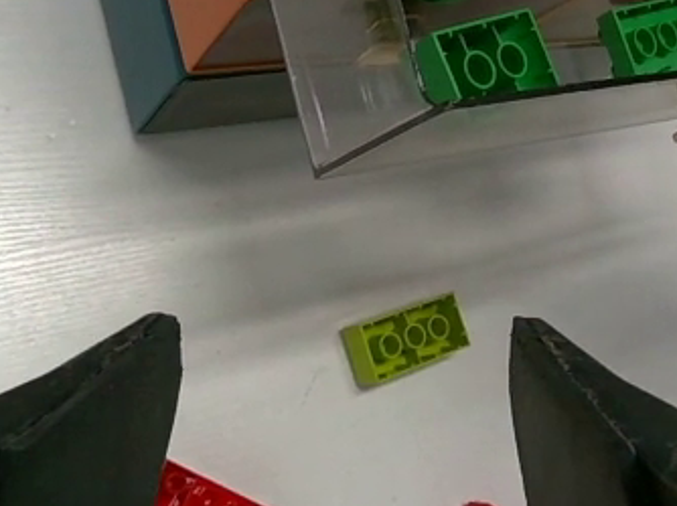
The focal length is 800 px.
### What is the distance between the camera and the spot at pixel <629, 310>, in centimeters? Digits only.
52.8

### distance camera the spot at pixel <296, 124>
I need it in centimeters. Digits only.
43.8

### Could you estimate how far the spot at pixel <489, 215> is from the camera, in centimeters? Digits only.
48.8

### The spot at pixel <134, 134>: how much farther than the spot at pixel <110, 482>, in centimeters? Digits only.
28.1

### What's the distance to the spot at pixel <430, 361> from the camera position, in centimeters? Digits only.
42.7

